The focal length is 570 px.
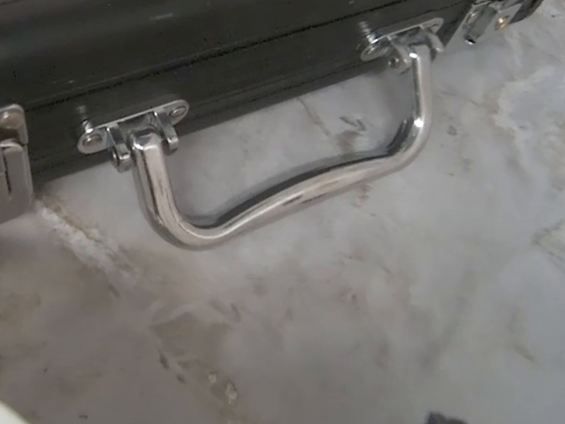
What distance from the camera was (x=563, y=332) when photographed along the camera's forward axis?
0.206 metres

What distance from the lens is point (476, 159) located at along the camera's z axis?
230 mm

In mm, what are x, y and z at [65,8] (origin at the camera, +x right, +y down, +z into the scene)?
(-51, -45, 123)

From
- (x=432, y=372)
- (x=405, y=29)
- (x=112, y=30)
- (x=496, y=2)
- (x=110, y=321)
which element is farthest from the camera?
(x=496, y=2)

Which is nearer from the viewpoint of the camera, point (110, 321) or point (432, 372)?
point (110, 321)

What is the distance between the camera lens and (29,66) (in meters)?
0.121

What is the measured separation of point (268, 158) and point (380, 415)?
0.263 ft

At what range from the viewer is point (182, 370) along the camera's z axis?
0.160 metres

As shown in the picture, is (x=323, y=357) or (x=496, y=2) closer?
(x=323, y=357)

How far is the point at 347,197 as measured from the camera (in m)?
0.203

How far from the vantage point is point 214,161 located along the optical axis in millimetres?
195

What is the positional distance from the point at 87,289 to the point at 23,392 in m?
0.030

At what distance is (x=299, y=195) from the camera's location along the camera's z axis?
0.192 meters

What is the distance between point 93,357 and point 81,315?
0.011 m

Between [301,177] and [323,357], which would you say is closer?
[323,357]

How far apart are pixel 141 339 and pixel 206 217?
0.139ft

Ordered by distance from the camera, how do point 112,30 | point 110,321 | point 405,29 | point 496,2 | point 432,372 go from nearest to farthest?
1. point 112,30
2. point 110,321
3. point 432,372
4. point 405,29
5. point 496,2

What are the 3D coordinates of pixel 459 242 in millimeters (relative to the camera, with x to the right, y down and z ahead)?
(55, 8, 209)

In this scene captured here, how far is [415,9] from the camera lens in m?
0.205

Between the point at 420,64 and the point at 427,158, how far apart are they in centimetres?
3.3

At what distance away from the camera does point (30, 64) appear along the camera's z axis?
121 millimetres

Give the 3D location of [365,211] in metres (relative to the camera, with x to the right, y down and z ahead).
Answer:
(0.025, -0.001, 0.202)

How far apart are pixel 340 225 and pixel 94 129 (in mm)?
87
